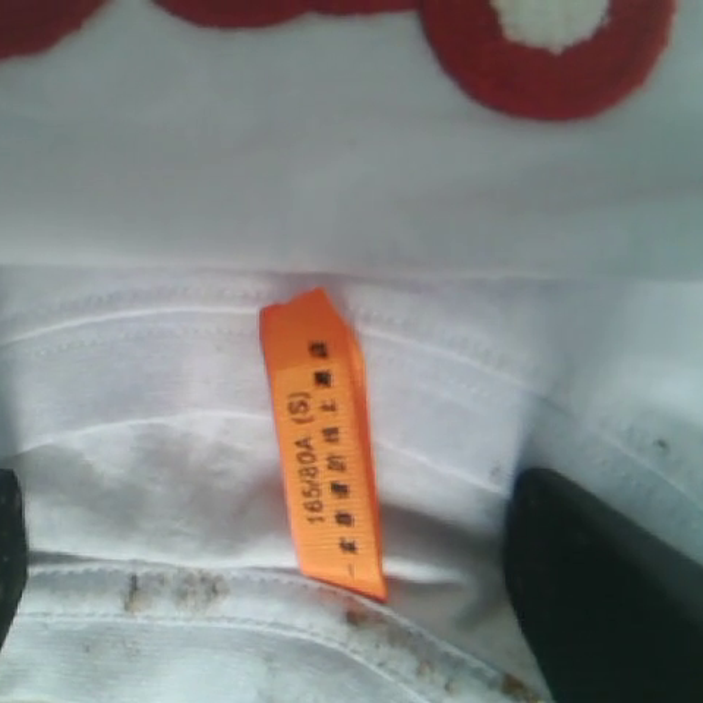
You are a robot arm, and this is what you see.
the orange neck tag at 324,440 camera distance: 106 millimeters.
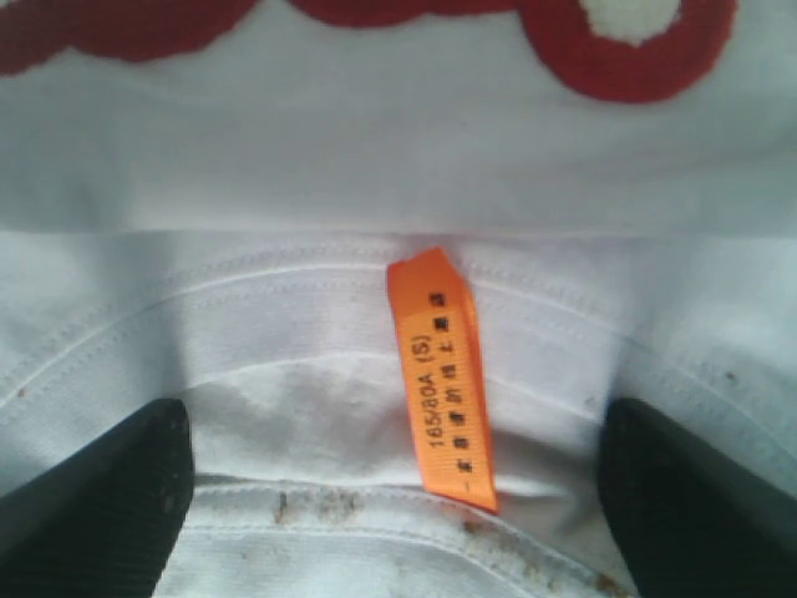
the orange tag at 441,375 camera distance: 106 millimeters.
